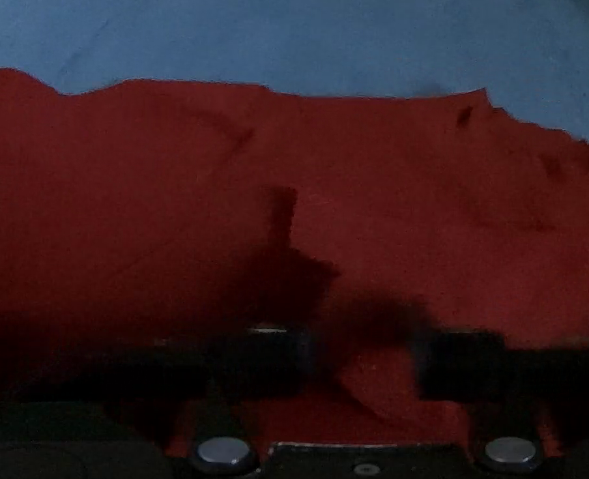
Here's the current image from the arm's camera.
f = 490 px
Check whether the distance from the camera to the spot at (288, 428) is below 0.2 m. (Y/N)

Y

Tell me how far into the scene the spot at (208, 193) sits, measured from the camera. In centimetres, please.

around 17.9 cm

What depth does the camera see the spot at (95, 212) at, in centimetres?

around 16.2 cm

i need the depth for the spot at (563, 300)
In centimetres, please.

around 17.5 cm

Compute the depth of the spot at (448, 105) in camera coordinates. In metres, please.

around 0.258 m

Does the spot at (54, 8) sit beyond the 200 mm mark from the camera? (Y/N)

Y

